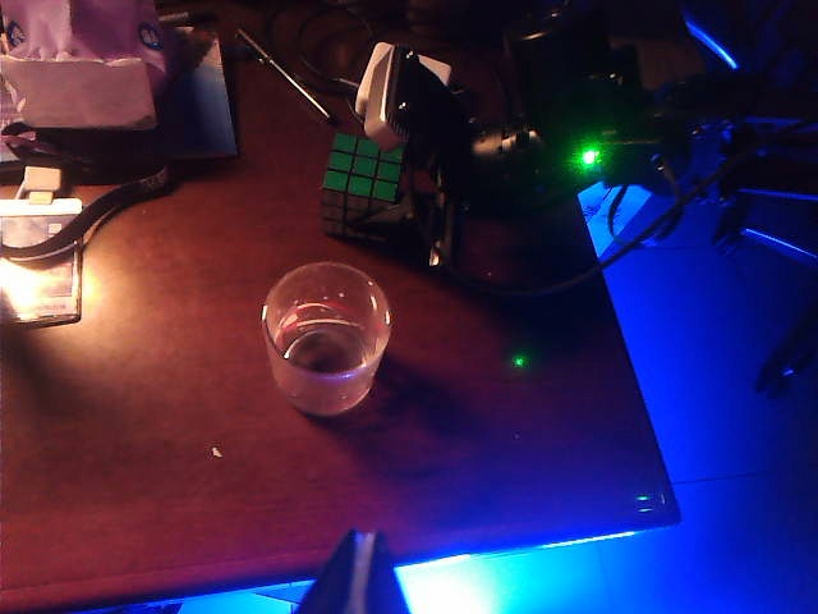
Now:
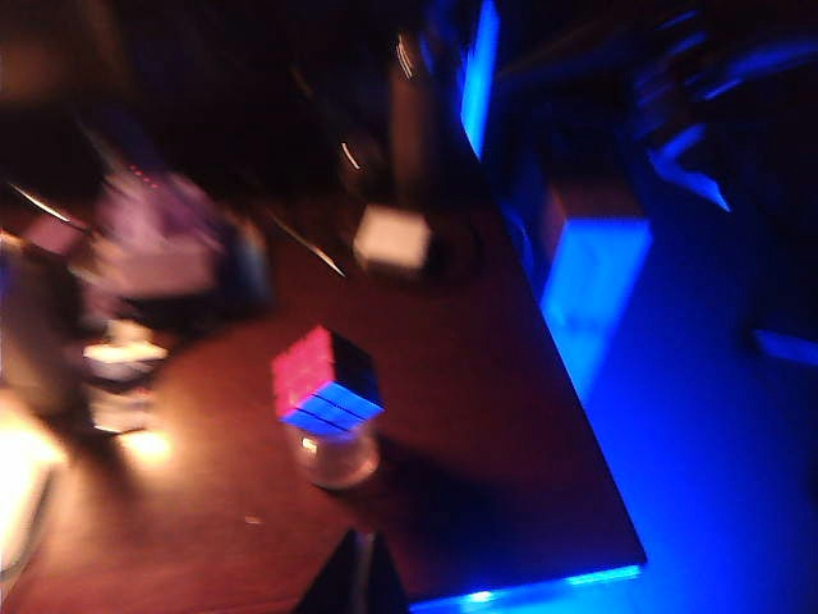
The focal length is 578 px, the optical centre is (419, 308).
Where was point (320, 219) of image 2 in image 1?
[301, 35]
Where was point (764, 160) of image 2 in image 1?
[786, 23]
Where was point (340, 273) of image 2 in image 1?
[327, 115]
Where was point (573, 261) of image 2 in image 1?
hidden
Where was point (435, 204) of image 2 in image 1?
[454, 33]
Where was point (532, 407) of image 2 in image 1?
[562, 326]
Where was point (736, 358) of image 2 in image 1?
[714, 243]
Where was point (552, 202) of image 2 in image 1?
hidden
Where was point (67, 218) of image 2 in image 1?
out of view
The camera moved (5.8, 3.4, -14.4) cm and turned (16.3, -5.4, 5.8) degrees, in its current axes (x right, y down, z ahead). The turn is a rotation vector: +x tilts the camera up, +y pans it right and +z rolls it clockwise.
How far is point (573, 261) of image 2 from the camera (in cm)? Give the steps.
In image 1: hidden, so can't triangulate
Estimated depth ≈ 80.2 cm
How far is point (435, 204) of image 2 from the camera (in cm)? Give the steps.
In image 1: (454, 33)
Lens distortion: small
With the camera's turn undone = (454, 33) rotated by (-16.3, 5.4, -5.8) degrees = (486, 209)
Shift in x = 486 - 435 = 51 px
Pixels from centre = 486 - 419 = 67 px
Depth = (focal length × move right - pixels from centre × move ahead) / shift = (578 × 5.8 - 67 × (-14.4)) / 51 = (3352.4 - (-964.8)) / 51 = 4317.2 / 51 = 84.7 cm
